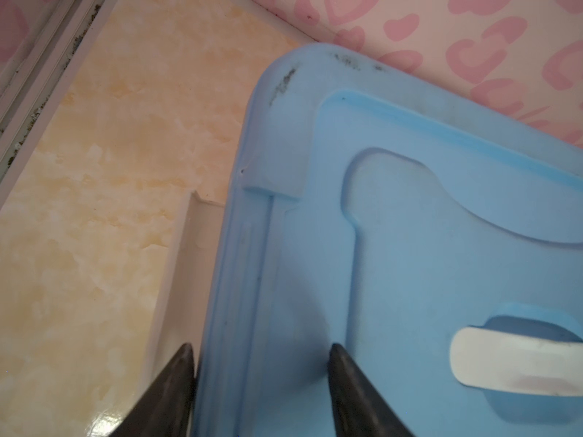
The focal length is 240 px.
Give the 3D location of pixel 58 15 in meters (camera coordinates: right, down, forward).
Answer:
(-0.272, -0.222, 0.250)

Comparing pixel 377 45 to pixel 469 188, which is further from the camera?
pixel 377 45

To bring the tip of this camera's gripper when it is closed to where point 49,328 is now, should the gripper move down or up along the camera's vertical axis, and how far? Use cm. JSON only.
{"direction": "down", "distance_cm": 4.1}

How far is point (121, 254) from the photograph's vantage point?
0.219 m

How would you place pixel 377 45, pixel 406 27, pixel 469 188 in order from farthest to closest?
pixel 377 45 → pixel 406 27 → pixel 469 188

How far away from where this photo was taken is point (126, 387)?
0.688 feet

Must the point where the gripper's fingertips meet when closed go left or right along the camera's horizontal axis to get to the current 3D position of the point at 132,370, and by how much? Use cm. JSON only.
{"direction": "left", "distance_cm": 13.7}

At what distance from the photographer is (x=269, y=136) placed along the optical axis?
93 mm

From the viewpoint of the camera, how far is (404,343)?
11.0 centimetres

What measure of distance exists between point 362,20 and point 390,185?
0.996 ft

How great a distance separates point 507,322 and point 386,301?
0.074 m

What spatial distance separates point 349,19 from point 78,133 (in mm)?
341

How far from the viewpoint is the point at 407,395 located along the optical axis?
108mm

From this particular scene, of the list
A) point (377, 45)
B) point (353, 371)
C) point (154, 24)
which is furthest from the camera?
point (377, 45)

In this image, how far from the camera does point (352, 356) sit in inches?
3.91

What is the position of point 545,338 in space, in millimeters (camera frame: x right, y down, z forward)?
(128, 57, 144)

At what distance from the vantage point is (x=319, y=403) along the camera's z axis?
92 mm

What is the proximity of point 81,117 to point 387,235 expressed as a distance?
288 mm

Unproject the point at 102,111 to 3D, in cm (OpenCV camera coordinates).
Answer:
(-19.2, -10.1, 22.5)

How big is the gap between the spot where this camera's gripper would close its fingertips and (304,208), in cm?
5.7

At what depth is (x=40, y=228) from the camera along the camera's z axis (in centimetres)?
19.5

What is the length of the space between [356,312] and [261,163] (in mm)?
66

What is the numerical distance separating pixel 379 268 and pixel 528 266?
0.305ft

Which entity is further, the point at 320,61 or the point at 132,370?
the point at 132,370

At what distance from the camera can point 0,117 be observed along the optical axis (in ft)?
0.733

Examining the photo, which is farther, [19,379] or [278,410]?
[19,379]

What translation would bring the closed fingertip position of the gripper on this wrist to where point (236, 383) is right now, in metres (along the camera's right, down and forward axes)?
(-0.005, 0.000, -0.015)
